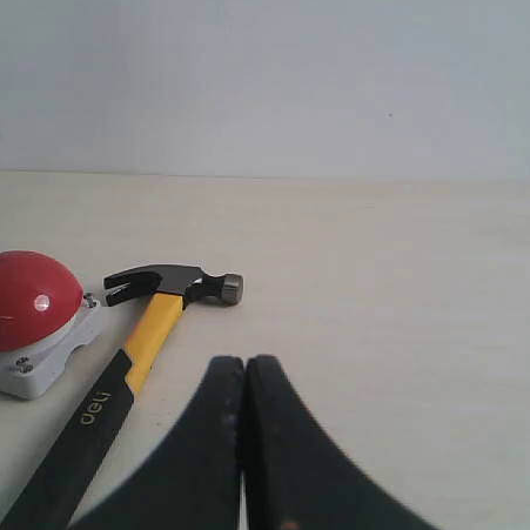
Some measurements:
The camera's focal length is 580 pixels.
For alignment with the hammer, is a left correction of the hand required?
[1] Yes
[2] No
1
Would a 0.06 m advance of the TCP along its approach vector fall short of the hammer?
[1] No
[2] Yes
2
